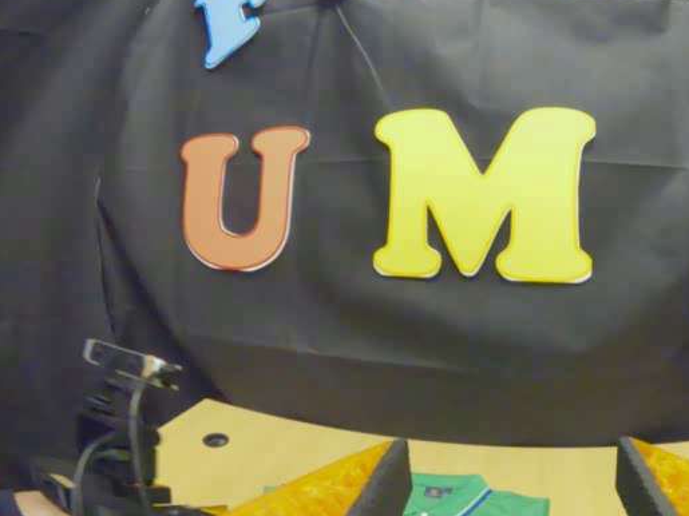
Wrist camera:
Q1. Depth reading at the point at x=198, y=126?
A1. About 0.886 metres.

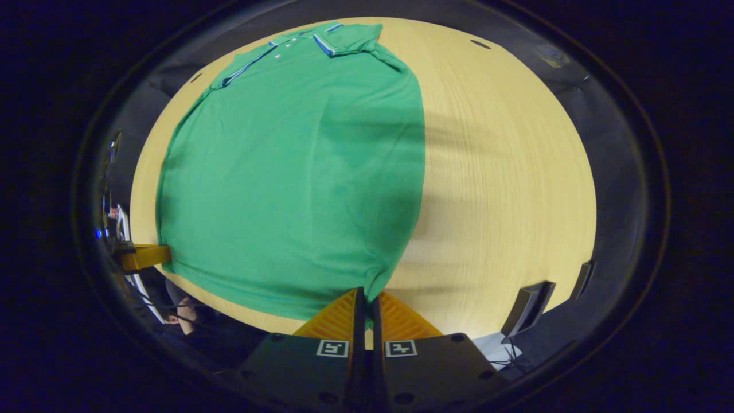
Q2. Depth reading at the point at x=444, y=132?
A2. About 0.142 metres.

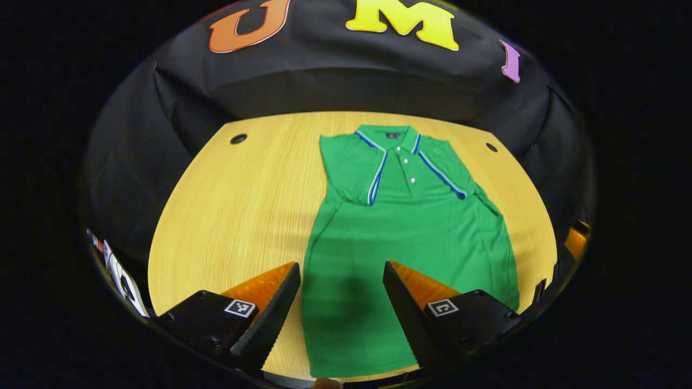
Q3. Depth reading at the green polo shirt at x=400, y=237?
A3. About 0.230 metres.

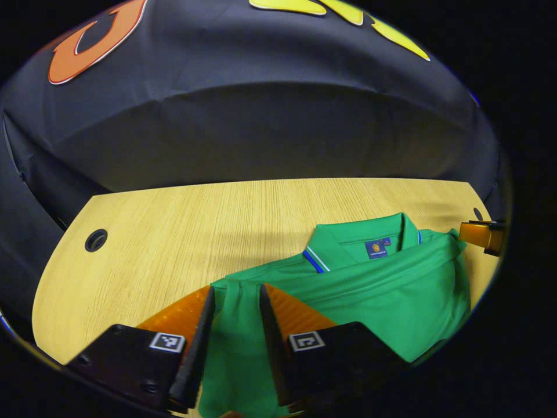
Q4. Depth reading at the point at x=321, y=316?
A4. About 0.091 metres.

